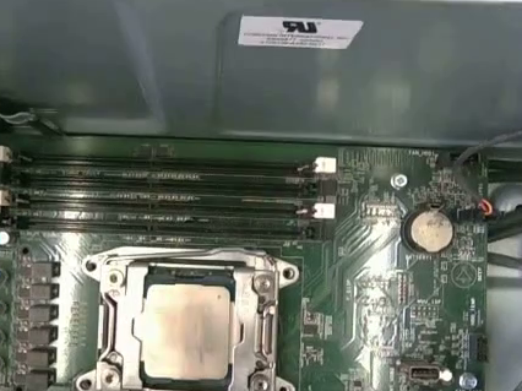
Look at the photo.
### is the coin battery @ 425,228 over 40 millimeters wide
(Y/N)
N

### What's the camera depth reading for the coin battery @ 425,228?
approx. 227 millimeters

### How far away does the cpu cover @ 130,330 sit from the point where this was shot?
approx. 223 millimeters

